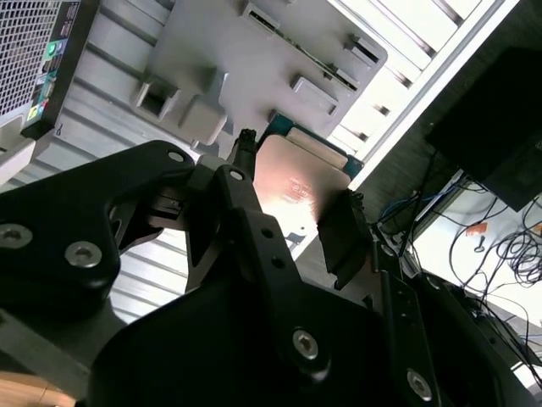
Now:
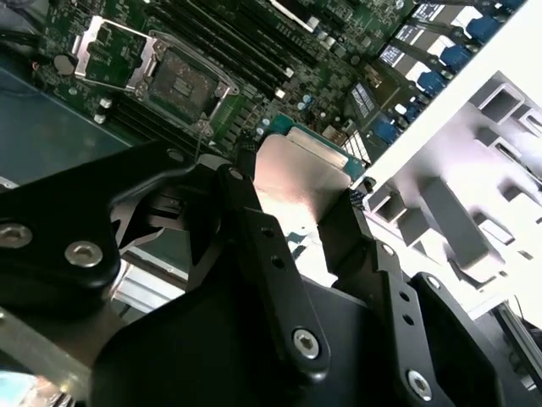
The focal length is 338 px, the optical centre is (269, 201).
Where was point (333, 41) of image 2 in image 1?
out of view
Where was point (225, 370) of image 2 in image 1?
on the gripper
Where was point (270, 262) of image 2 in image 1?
on the gripper
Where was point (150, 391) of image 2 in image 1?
on the gripper
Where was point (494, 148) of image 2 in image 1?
[249, 18]
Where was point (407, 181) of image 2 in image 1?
[183, 75]
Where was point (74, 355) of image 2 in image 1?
on the gripper
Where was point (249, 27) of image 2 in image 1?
out of view
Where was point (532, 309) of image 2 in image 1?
[437, 263]
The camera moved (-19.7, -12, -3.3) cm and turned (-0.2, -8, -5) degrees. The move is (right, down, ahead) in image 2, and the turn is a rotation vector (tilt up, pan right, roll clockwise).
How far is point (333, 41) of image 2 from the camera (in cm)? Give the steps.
In image 1: out of view, so can't triangulate
Estimated depth: about 26.3 cm
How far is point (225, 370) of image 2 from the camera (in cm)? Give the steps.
In image 1: it moves with the camera, so can't triangulate
Estimated depth: about 5.9 cm
